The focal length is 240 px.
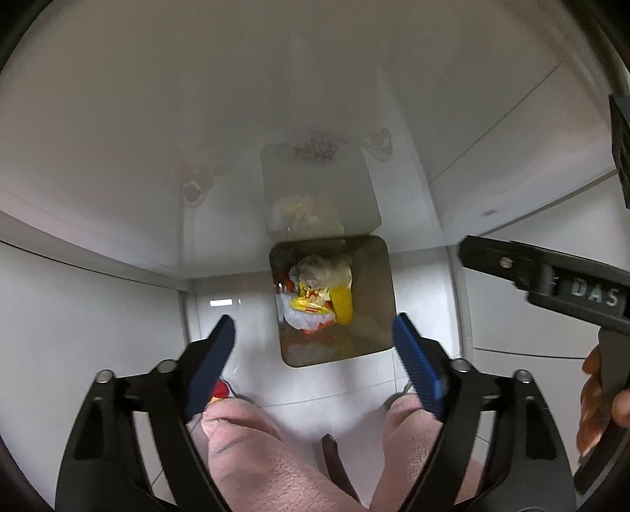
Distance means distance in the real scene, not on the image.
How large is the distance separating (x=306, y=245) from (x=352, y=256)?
85 millimetres

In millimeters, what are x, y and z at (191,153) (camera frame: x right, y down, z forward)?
(-78, -63, 128)

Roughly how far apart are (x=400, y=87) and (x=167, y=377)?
15.9cm

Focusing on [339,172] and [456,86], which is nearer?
[456,86]

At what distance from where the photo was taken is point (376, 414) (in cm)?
67.2

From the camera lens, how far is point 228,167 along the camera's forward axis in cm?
15.5

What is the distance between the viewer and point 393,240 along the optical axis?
521mm

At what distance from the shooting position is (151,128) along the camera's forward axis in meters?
0.09

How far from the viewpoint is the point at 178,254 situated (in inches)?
14.16

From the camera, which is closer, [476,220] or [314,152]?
[314,152]

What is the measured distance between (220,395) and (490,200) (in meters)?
0.77

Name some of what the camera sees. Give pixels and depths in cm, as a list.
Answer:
- yellow wrapper (342, 303): 50.2 cm
- square metal bin (377, 291): 41.5 cm

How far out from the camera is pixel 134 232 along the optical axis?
231mm

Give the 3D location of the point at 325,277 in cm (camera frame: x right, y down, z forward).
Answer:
(1.9, 4.6, 46.7)

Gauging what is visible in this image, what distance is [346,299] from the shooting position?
50.1cm

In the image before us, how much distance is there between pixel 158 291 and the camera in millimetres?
465

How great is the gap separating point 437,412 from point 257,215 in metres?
0.24
